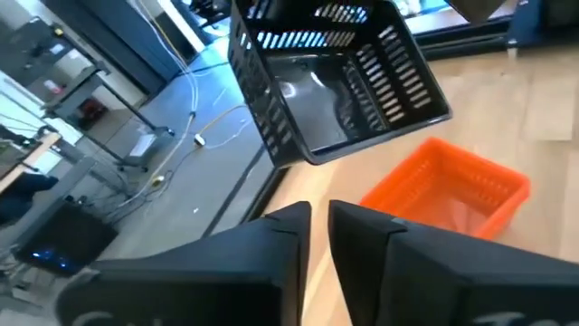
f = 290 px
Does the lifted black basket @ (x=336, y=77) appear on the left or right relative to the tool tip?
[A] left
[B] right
[B] right
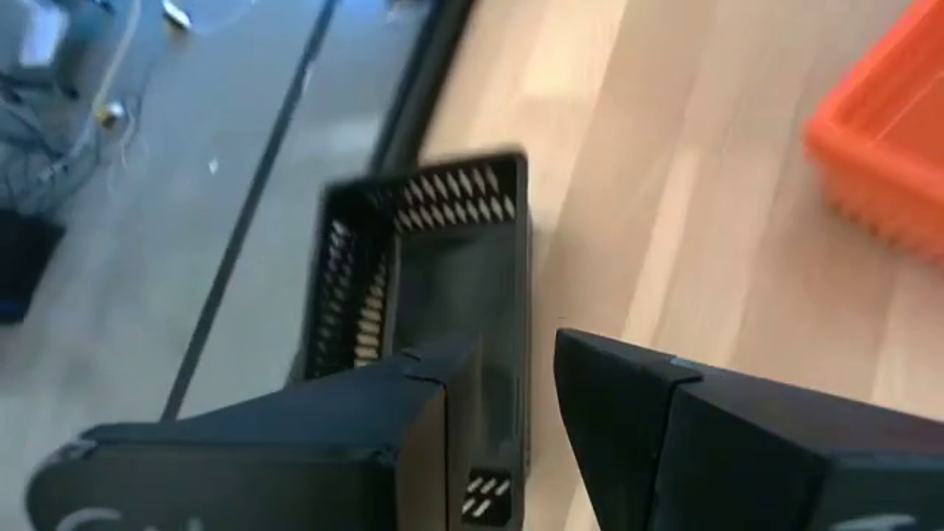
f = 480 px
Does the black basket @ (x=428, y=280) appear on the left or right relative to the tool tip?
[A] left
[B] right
[A] left
